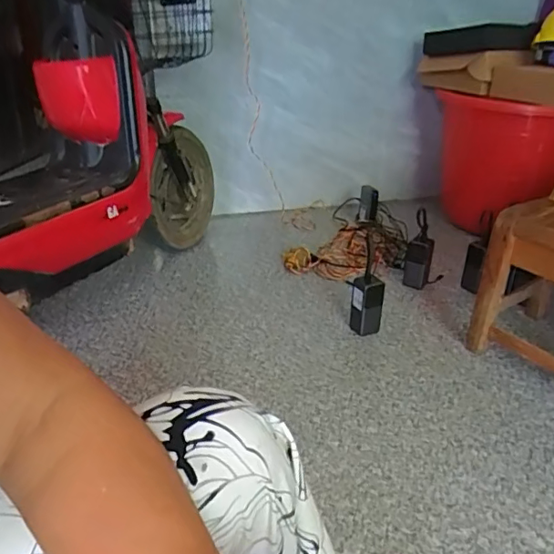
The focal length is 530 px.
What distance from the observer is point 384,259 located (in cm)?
151.4

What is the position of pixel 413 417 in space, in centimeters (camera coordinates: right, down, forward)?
(24.6, 25.4, 95.8)

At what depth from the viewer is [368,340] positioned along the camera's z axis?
3.836 feet

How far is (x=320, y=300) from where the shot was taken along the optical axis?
1325 mm

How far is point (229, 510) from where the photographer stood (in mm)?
314

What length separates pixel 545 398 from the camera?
1.024m

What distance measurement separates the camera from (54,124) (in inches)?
46.39

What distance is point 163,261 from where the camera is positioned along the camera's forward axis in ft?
4.985

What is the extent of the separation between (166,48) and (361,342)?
3.016 feet

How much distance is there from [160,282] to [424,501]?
0.862 m

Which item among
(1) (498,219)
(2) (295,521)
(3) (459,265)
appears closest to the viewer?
(2) (295,521)

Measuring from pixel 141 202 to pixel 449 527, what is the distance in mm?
884

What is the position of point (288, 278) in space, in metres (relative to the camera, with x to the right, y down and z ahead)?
(0.031, 0.004, 1.432)

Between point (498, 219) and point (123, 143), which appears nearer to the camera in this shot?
point (498, 219)

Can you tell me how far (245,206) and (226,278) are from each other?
44.9 centimetres

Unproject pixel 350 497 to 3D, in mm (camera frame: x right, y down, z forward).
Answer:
(111, 334, 801)

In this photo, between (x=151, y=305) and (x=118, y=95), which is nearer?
(x=118, y=95)

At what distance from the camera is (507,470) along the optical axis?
2.788 feet

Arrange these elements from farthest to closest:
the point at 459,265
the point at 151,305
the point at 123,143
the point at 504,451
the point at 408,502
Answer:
1. the point at 459,265
2. the point at 151,305
3. the point at 123,143
4. the point at 504,451
5. the point at 408,502

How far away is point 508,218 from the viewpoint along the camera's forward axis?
102.2cm

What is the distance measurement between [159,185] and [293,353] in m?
0.632

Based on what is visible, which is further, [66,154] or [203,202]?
[203,202]

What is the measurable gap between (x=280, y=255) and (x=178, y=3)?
2.308ft
